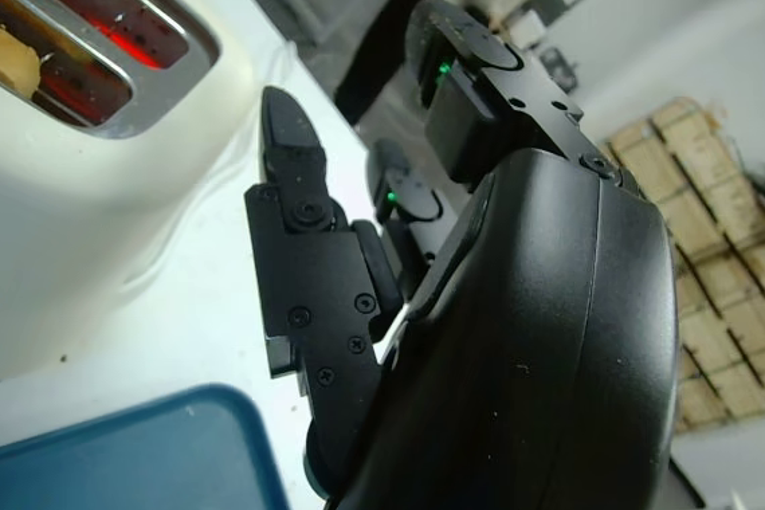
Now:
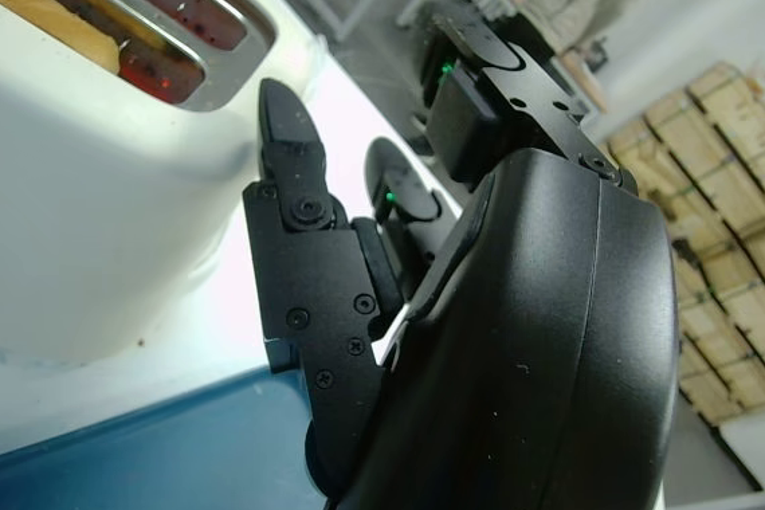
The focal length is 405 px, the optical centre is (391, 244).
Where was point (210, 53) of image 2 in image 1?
[140, 71]
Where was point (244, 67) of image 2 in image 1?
[179, 87]
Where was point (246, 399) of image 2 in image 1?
[177, 420]
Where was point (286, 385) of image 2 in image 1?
[222, 407]
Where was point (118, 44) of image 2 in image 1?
[40, 57]
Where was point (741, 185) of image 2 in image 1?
[695, 213]
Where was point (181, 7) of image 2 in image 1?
[120, 18]
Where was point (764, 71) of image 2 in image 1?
[721, 107]
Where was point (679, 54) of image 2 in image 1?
[644, 84]
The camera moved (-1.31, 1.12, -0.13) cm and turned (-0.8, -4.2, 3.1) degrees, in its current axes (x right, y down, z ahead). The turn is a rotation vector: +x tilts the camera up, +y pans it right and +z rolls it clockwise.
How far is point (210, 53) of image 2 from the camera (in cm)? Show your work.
Same point in image 1: (140, 71)
Lens distortion: small
With the camera's turn undone = (140, 71) rotated by (0.8, 4.2, -3.1) degrees = (169, 84)
Shift in x = 169 - 210 = -41 px
Pixels from centre = 169 - 391 = -222 px
Depth = (focal length * move right - pixels from centre * move ahead) / shift = (405 * (-1.31) - (-222) * (-0.13)) / (-41) = (-530.55 - 28.86) / (-41) = -559.41 / (-41) = 13.6 cm
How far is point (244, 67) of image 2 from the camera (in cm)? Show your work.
Same point in image 1: (179, 87)
Lens distortion: small
With the camera's turn undone = (179, 87) rotated by (0.8, 4.2, -3.1) degrees = (207, 97)
Shift in x = 207 - 244 = -37 px
Pixels from centre = 207 - 391 = -184 px
Depth = (focal length * move right - pixels from centre * move ahead) / shift = (405 * (-1.31) - (-184) * (-0.13)) / (-37) = (-530.55 - 23.92) / (-37) = -554.47 / (-37) = 15.0 cm
